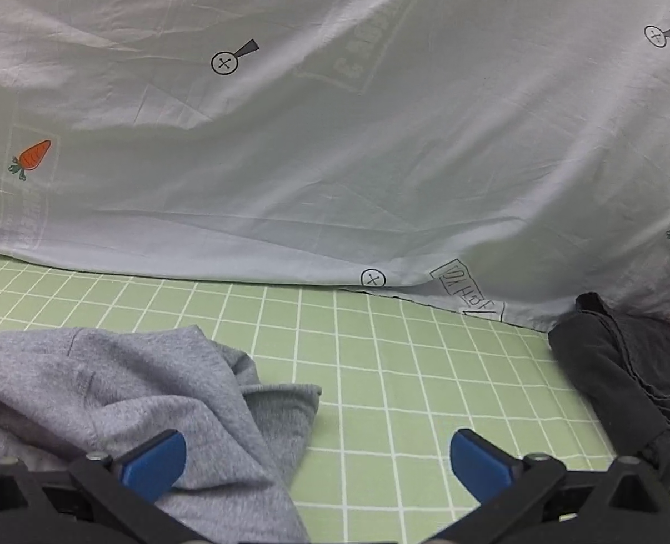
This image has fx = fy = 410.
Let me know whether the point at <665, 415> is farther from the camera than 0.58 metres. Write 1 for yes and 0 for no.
0

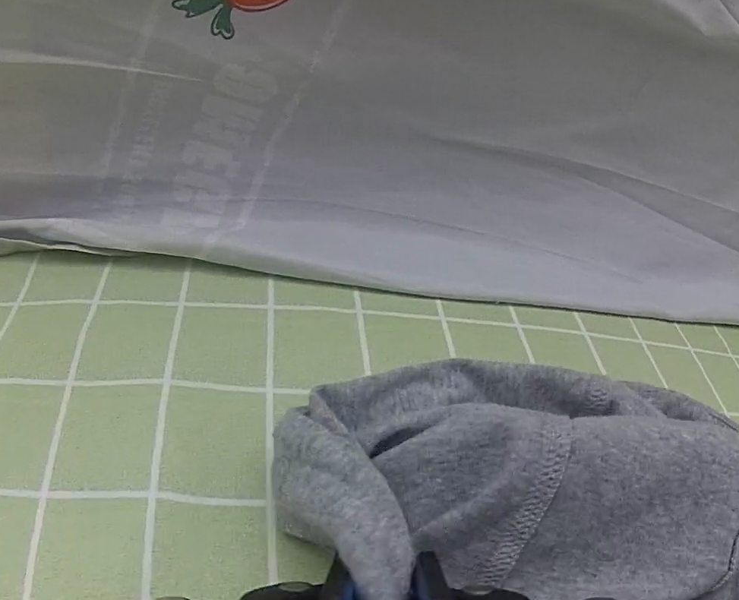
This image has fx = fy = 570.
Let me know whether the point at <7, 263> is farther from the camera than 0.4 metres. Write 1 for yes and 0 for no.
0

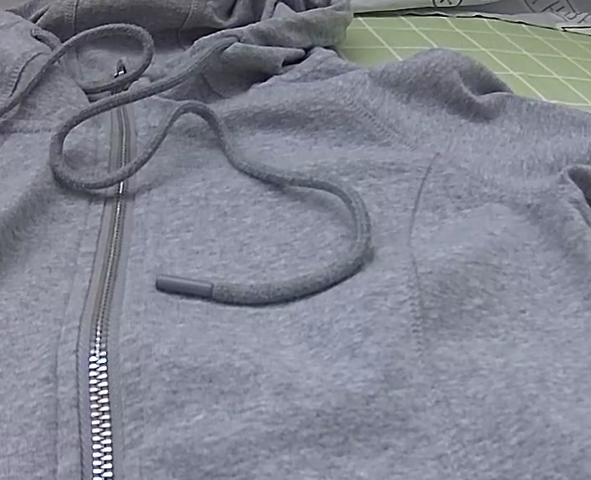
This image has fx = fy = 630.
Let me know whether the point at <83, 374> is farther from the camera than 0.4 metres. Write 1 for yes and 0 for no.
0

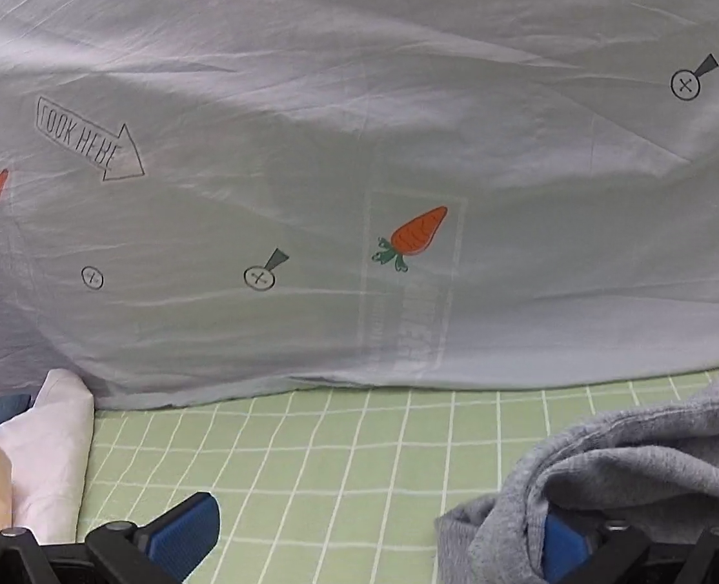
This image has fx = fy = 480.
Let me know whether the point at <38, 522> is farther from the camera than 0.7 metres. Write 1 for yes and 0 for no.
0

